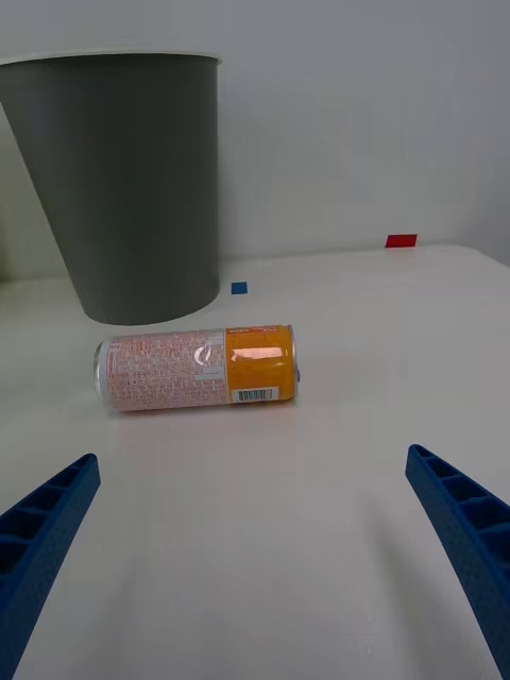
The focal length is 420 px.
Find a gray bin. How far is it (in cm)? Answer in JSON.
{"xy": [129, 201], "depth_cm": 35.7}
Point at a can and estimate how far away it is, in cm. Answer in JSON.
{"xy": [197, 368], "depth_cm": 27.0}
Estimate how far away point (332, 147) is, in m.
0.533
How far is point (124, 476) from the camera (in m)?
0.244
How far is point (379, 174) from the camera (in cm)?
55.6
